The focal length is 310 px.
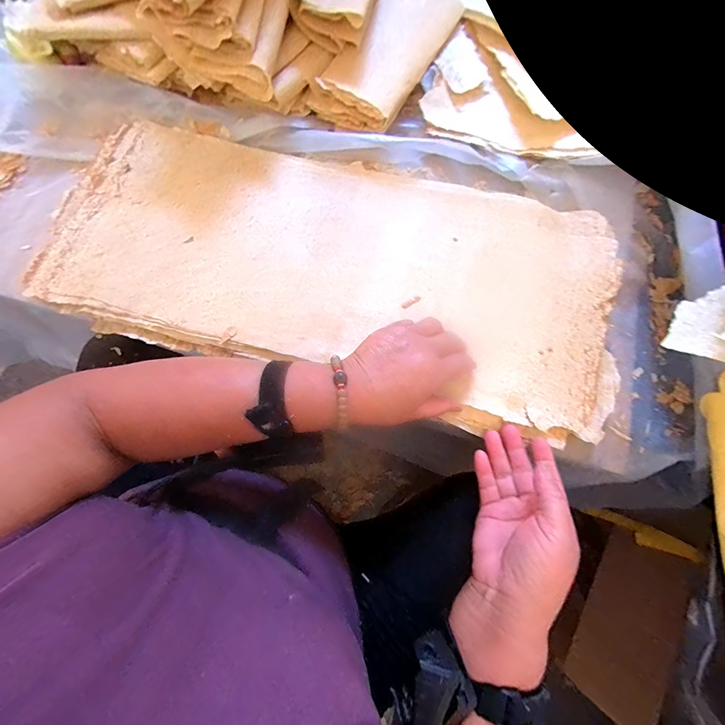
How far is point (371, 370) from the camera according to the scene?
0.291 meters

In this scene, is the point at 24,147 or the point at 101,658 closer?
the point at 101,658

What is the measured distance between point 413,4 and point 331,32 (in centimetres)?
15.2

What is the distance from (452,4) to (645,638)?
1.059 meters

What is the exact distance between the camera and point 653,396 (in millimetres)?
396

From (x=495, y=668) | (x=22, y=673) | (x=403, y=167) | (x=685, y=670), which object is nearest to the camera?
(x=22, y=673)

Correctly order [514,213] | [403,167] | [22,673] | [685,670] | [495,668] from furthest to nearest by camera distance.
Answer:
1. [685,670]
2. [403,167]
3. [514,213]
4. [495,668]
5. [22,673]

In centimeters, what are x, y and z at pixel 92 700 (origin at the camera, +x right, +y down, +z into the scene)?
(-12.0, 15.0, 13.9)

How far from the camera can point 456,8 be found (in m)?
0.468

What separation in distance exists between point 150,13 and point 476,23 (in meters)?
0.462

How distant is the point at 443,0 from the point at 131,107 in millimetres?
484

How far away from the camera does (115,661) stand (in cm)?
15.4

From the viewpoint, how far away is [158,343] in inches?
15.08

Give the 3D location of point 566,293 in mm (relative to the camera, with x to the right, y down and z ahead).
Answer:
(250, -84, 383)

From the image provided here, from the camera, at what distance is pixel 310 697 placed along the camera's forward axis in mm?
187

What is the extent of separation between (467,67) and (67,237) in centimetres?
60.1

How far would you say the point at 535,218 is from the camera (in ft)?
1.338

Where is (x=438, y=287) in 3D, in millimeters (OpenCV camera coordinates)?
(95, -94, 392)

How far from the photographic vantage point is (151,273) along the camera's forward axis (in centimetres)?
38.9

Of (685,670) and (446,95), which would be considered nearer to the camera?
(446,95)

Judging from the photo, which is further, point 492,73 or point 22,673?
point 492,73

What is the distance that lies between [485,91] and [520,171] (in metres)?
0.153

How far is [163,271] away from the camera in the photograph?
1.285 ft
